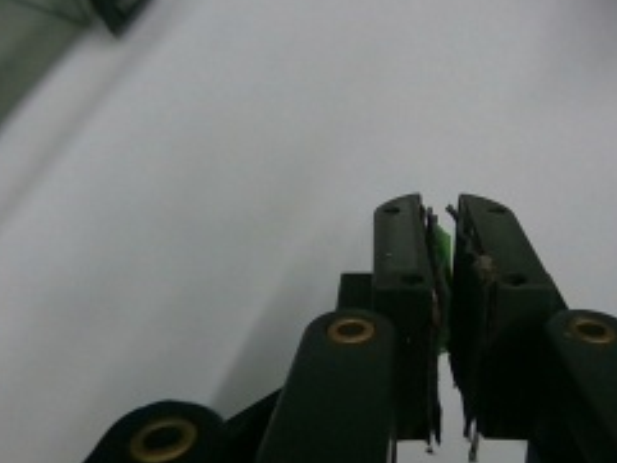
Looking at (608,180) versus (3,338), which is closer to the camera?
(3,338)

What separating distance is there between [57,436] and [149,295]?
38 millimetres

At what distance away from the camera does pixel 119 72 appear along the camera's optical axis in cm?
18.4

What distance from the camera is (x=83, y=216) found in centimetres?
16.1

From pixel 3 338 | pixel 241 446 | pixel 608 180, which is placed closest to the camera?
pixel 241 446

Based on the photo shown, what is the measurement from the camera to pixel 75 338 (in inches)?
5.76

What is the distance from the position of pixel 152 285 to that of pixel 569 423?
0.116 metres

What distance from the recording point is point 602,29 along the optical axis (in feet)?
0.655

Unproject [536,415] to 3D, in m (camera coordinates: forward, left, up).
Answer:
(0.075, -0.032, -0.026)

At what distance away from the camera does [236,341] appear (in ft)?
0.479

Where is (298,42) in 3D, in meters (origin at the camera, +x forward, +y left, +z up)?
(0.192, 0.003, 0.065)

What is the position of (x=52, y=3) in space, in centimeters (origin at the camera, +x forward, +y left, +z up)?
(17.0, 7.2, 6.6)

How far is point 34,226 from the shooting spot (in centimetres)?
16.0

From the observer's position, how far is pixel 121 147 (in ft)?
0.563

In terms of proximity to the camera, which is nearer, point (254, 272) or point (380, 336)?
point (380, 336)

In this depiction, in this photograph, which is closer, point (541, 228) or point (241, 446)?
point (241, 446)

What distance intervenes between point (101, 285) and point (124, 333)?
0.59 inches

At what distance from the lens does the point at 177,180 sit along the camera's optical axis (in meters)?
0.167

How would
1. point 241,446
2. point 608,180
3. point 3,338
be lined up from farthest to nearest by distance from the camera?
point 608,180 > point 3,338 > point 241,446

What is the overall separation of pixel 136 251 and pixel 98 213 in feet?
0.054

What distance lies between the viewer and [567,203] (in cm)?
16.5

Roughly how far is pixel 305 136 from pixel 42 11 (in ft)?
0.266
